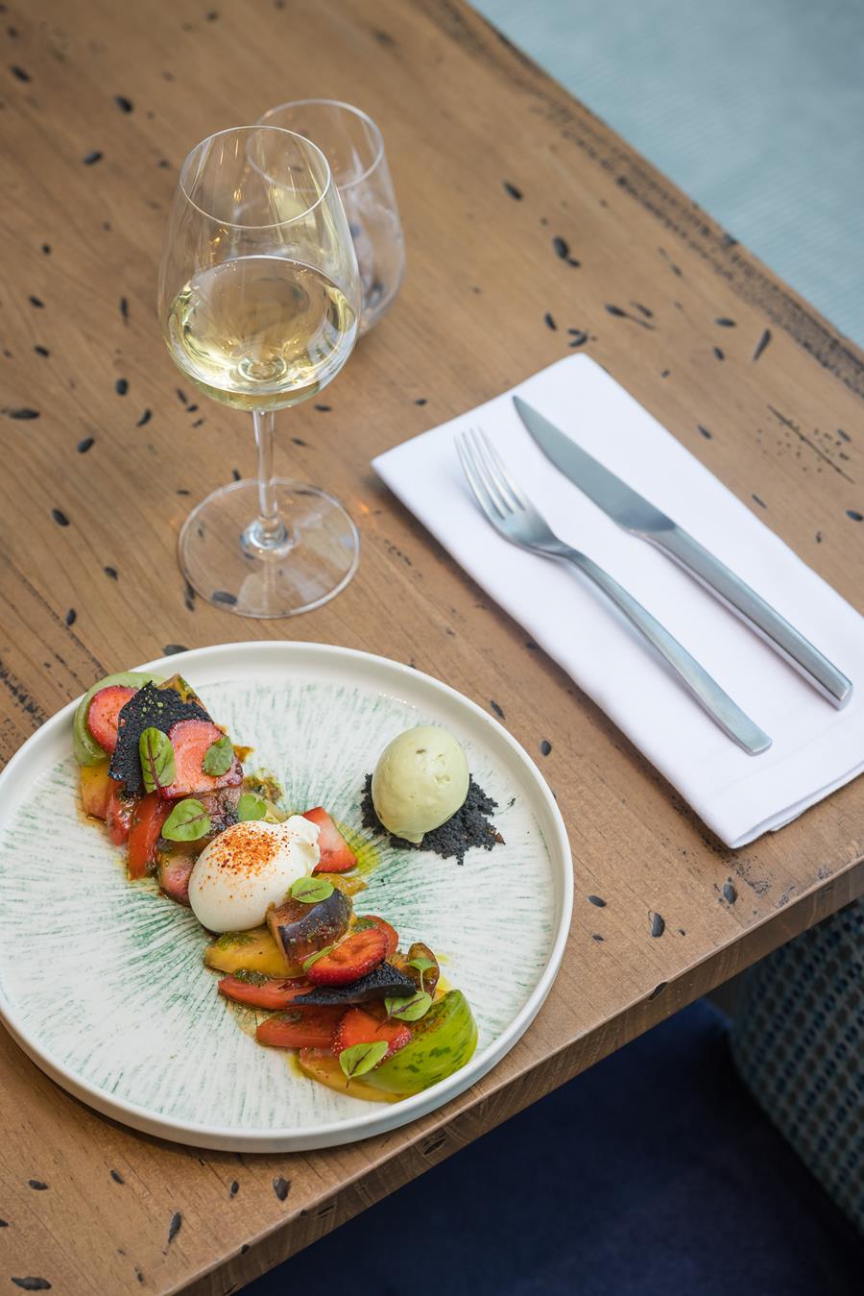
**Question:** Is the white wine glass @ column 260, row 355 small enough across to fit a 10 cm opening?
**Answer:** Yes.

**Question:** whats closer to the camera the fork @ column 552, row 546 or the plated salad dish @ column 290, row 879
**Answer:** plated salad dish

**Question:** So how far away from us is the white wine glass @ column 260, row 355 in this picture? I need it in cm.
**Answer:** 85.5

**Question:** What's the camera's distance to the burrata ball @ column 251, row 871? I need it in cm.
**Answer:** 79.4

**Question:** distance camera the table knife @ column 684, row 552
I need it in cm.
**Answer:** 95.1

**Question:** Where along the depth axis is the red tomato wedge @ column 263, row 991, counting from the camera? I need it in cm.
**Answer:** 79.3

